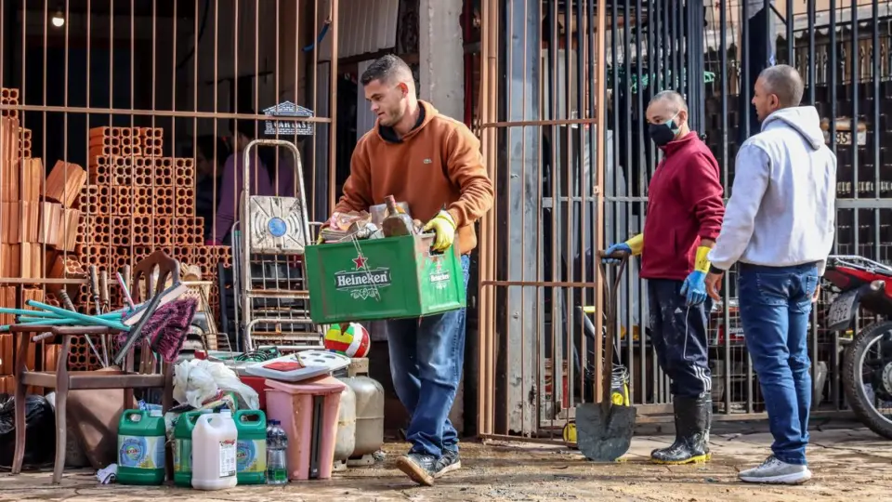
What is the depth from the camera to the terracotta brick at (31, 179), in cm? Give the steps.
Edges: (32, 157), (30, 202)
True size across the view ≈ 29.0 cm
Size in the image = √((32 − 30)² + (202 − 157)²) = 45 px
Focal length ≈ 1240 px
Distance from the camera = focal length × true size / size in the image = 1240 × 29.0 / 45 = 799.1 cm
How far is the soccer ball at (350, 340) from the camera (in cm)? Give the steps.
Edges: (323, 340), (370, 340)
True size across the view ≈ 26.9 cm
Size in the image = 370 − 323 = 47 px
Distance from the camera = focal length × true size / size in the image = 1240 × 26.9 / 47 = 709.7 cm
